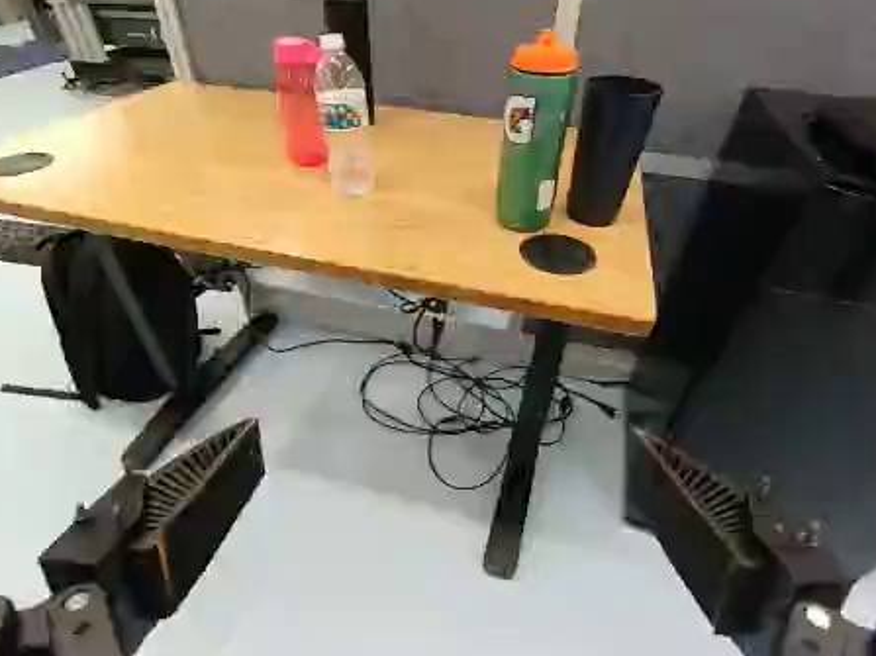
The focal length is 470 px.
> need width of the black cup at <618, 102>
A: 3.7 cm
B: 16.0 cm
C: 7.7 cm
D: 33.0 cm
C
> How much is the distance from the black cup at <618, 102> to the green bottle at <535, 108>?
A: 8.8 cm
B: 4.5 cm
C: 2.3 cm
A
